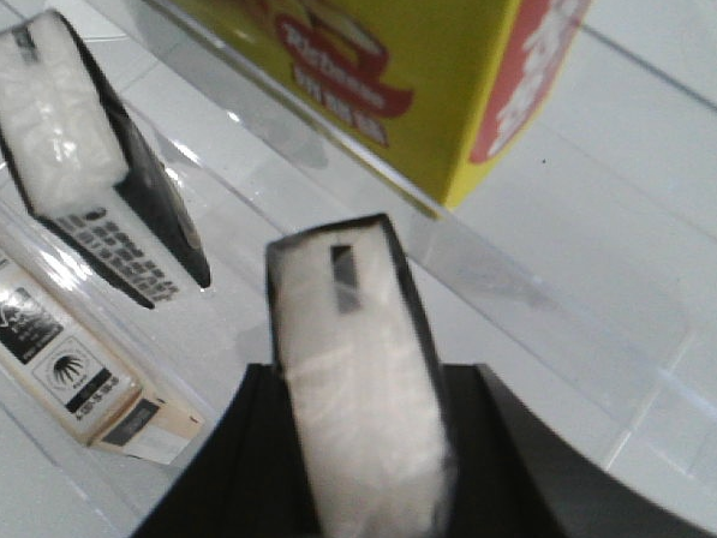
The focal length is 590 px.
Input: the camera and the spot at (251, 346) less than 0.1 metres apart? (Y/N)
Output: N
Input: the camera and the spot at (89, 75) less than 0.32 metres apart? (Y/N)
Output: Y
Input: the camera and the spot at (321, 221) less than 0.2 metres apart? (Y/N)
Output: N
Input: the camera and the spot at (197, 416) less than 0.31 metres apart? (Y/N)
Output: Y
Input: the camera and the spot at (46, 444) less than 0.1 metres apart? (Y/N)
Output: N
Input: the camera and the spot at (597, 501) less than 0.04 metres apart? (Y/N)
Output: N
